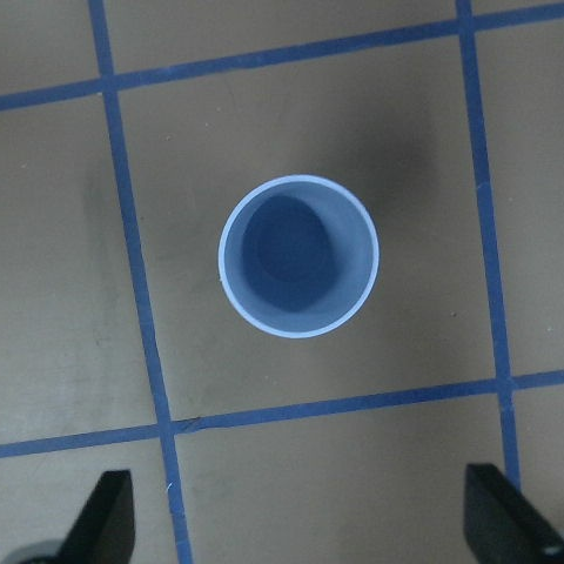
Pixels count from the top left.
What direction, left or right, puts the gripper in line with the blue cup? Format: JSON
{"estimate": "right"}
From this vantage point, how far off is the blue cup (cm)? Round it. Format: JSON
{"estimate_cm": 37}
